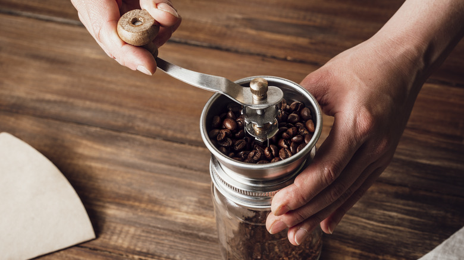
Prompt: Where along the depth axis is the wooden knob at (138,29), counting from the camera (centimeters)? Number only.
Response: 42.0

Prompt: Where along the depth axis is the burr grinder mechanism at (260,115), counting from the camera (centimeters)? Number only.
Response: 44.7

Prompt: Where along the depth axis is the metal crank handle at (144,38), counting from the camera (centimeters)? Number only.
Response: 42.2

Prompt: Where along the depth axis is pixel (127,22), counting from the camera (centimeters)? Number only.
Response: 42.7

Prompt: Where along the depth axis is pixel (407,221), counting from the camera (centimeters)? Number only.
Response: 58.8

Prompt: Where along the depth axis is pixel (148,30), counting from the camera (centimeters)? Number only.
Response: 42.1

